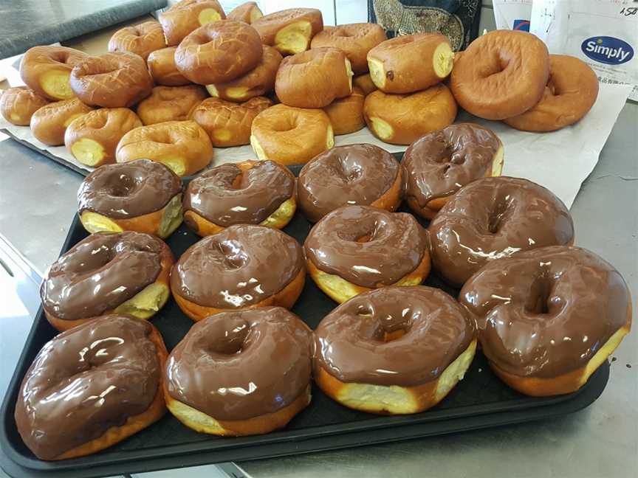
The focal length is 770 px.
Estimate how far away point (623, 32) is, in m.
0.748
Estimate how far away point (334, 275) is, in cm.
54.7
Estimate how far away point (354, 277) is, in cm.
53.8
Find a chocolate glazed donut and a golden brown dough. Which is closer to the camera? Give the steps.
Chocolate glazed donut: at (548, 316), depth ≈ 47.8 cm
Golden brown dough: at (168, 146), depth ≈ 71.8 cm
Depths: 47.8 < 71.8
Closer: chocolate glazed donut
